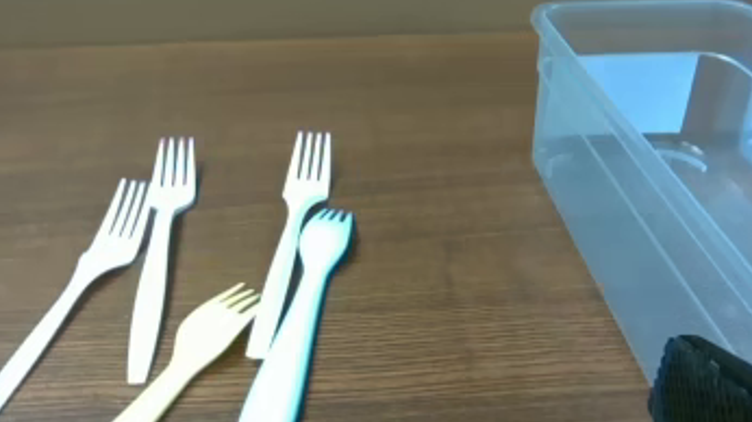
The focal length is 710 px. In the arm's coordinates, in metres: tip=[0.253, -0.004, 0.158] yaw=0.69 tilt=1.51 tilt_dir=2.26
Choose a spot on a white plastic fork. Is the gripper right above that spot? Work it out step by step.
White plastic fork: at (111, 255)
Going straight down, the gripper lands: below the image
Error right in the image ≈ -0.117 m
Error up in the image ≈ 0.224 m
Image right, in the arm's axes = (cos(yaw), sin(yaw)) = (cos(0.69), sin(0.69)) = (0.771, 0.637)
Image up, in the arm's axes = (-sin(yaw), cos(yaw)) = (-0.637, 0.771)
Move = error right × image right + error up × image up = -0.117 × (0.771, 0.637) + 0.224 × (-0.637, 0.771) = (-0.233, 0.098) m
Goal = tip + move = (0.253, -0.004) + (-0.233, 0.098) = (0.020, 0.094) m
Distance to move = √((-0.233)² + 0.098²) = 0.253 m
Lined up (within 0.02 m)? 0.253 ≥ 0.02, so no
